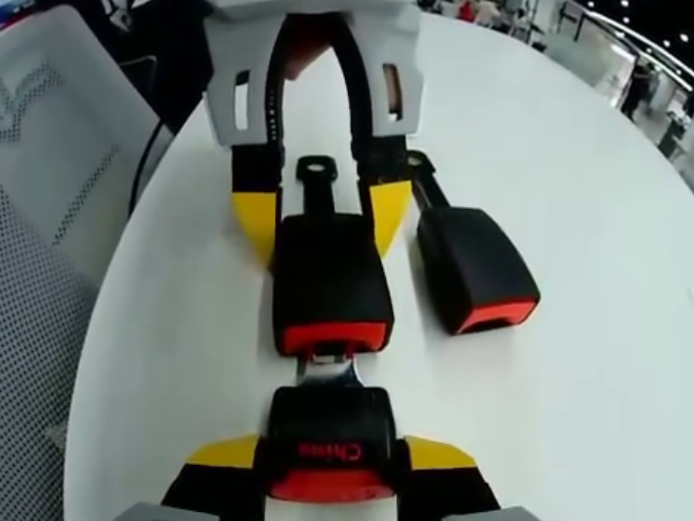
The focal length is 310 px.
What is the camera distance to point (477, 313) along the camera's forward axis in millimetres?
143

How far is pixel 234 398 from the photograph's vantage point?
13.2 centimetres

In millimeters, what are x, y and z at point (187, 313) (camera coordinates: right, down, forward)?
(-88, 28, 157)

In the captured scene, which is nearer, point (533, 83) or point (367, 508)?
point (367, 508)

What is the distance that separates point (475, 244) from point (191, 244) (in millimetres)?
172

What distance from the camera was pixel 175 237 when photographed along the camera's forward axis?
0.188m

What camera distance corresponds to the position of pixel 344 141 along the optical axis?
26.6 centimetres

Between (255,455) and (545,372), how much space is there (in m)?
0.165

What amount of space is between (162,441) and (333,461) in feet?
0.288

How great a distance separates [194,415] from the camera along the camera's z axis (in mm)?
125

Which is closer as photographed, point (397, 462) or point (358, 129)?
point (397, 462)

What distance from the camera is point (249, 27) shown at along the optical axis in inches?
4.01

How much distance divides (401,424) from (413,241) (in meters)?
0.112

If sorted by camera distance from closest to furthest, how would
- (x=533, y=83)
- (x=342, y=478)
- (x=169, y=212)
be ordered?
(x=342, y=478) < (x=169, y=212) < (x=533, y=83)

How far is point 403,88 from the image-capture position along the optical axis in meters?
0.133

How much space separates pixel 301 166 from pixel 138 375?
0.179 m

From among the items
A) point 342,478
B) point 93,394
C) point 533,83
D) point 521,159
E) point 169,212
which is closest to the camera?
point 342,478

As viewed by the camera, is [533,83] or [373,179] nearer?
[373,179]

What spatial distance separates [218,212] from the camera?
0.666 feet

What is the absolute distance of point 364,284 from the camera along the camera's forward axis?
0.140 m

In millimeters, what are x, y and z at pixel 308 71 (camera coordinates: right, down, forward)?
(-47, -262, 378)

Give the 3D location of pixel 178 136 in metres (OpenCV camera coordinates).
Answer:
(-0.163, -0.127, 0.264)

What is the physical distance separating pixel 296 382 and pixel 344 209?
0.120 metres
